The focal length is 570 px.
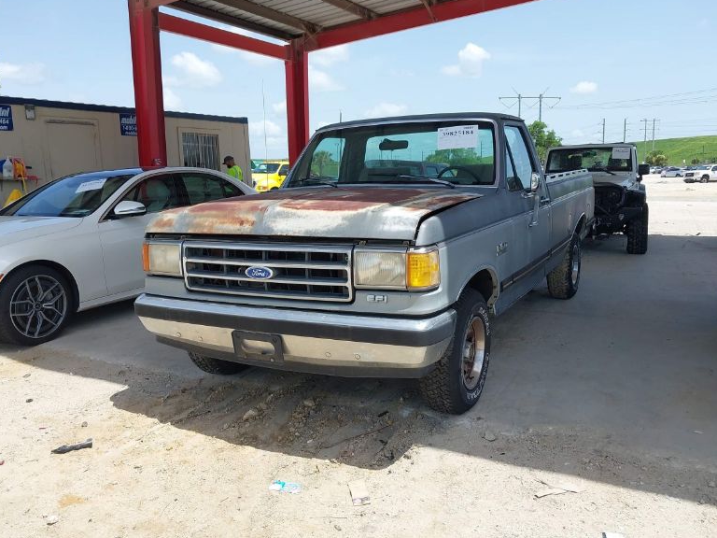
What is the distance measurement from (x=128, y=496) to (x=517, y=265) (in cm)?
296

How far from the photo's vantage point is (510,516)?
2.62 metres

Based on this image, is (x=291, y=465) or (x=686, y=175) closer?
(x=291, y=465)

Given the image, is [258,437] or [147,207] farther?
[147,207]

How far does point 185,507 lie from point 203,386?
153 centimetres

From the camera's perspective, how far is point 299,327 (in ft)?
9.93

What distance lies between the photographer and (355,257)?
297 cm

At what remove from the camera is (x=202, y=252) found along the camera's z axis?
3.47 meters

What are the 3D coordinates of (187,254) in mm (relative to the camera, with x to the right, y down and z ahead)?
(-1040, -88, 3481)

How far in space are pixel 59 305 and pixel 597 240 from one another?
32.1 ft

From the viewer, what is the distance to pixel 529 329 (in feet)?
17.8

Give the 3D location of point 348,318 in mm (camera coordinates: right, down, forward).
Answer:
(-51, 259, 2969)

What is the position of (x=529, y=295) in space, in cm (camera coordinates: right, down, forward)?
(204, 32, 681)

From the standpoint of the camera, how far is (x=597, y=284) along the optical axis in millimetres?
7377

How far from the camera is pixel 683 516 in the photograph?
258cm

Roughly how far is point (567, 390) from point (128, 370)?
3.35 meters

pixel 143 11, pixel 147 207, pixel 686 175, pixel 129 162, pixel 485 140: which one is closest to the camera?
pixel 485 140

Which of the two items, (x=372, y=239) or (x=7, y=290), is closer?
(x=372, y=239)

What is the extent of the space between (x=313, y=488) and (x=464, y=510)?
753 mm

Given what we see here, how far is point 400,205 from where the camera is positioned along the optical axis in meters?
3.14

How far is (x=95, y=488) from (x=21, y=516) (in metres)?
0.34

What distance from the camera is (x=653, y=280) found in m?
7.48

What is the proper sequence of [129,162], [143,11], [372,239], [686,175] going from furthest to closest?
[686,175] > [129,162] > [143,11] > [372,239]
